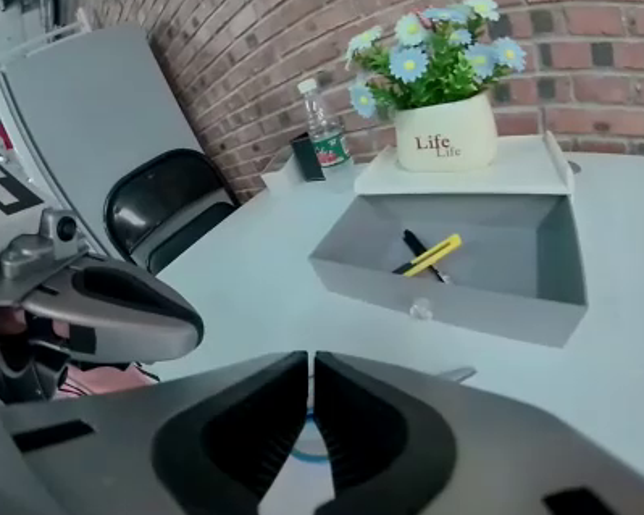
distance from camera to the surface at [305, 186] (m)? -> 0.608 meters
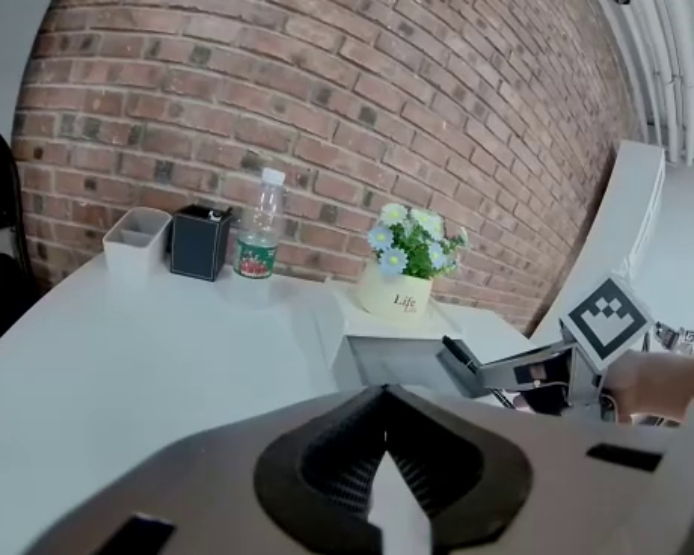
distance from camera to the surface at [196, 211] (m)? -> 0.407 meters
